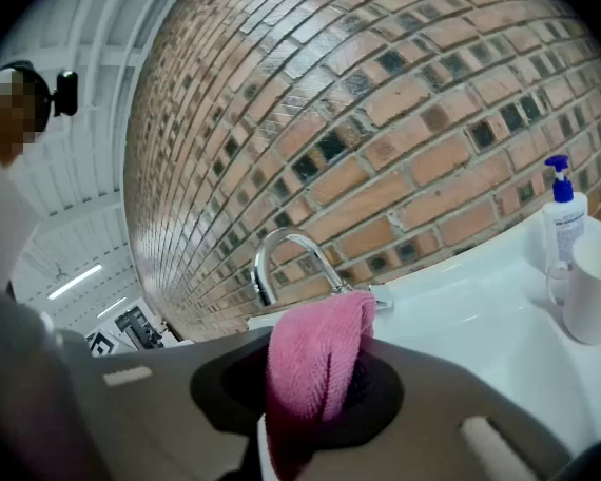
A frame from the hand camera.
<question>distance from camera to the faucet at (263,267)?
a) 15.4 inches
b) 1.7 inches
c) 3.5 inches
d) 7.4 inches</question>
<answer>d</answer>
<question>Quick sanity check: the spot at pixel (365,256) more than 17 inches out from the camera?
a) Yes
b) No</question>
<answer>b</answer>
<question>Estimate how far from the lens the spot at pixel (212,137) is.
a) 28.0 inches
b) 14.7 inches</question>
<answer>b</answer>
<question>Determine the distance from the spot at pixel (212,137) to the faucet at (263,267).
a) 28.1 inches
b) 79.3 inches
c) 47.2 inches
d) 16.7 inches</question>
<answer>d</answer>
